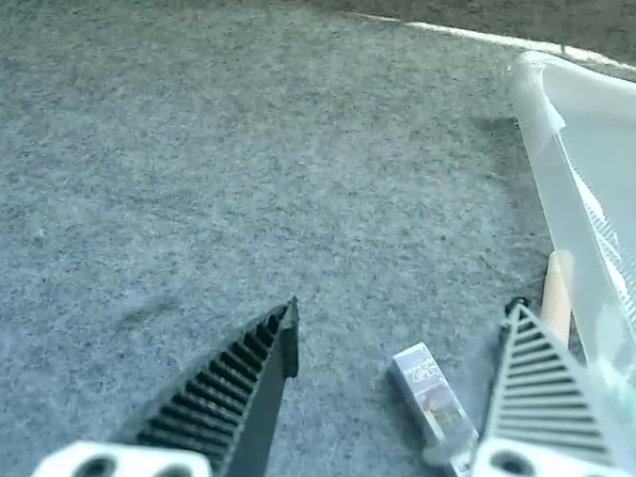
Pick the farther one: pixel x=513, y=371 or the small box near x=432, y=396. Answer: small box near x=432, y=396
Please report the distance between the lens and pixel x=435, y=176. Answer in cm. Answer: 27.6
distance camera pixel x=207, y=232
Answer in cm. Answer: 25.2
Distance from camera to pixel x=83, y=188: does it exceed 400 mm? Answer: no
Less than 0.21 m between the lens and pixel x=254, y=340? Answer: yes
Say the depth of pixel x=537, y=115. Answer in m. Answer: 0.274
